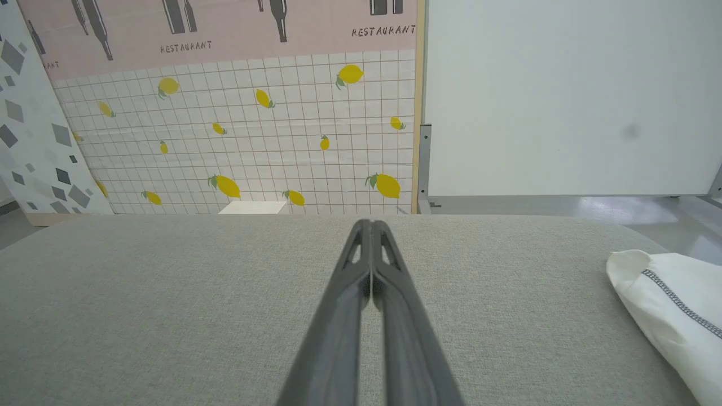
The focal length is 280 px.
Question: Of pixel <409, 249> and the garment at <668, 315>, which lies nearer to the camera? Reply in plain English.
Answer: Looking at pixel <409, 249> and the garment at <668, 315>, the camera sits closer to the garment at <668, 315>.

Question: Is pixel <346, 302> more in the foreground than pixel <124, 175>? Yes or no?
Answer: Yes

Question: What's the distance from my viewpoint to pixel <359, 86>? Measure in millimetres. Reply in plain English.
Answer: Along the camera's viewing axis, pixel <359, 86> is 816 mm out.

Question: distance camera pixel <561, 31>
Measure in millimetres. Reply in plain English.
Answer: The range from the camera to pixel <561, 31> is 804 mm.

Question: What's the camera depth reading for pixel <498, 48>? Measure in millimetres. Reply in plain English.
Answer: The camera depth at pixel <498, 48> is 846 mm.

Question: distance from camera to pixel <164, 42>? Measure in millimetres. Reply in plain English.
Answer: The distance between the lens and pixel <164, 42> is 820 mm.

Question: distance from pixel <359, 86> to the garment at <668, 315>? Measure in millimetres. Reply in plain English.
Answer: The real-world distance between pixel <359, 86> and the garment at <668, 315> is approximately 785 mm.

